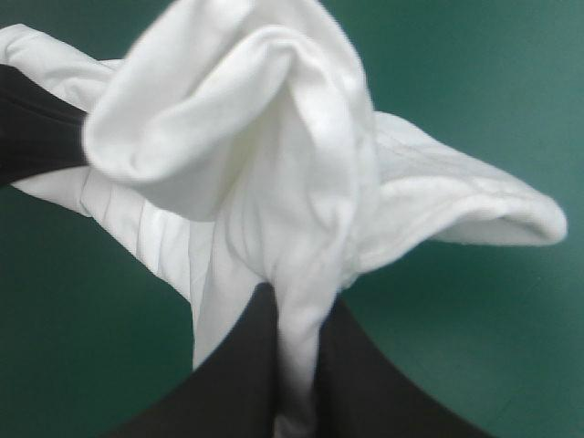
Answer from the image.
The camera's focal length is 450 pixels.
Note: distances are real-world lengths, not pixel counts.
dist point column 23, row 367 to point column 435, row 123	40.1 cm
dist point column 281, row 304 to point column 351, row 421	3.9 cm
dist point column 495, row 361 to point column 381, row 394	20.5 cm
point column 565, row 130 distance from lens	24.1 cm
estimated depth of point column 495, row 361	24.3 cm
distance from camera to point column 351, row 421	6.3 cm
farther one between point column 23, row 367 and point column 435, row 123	Point column 23, row 367
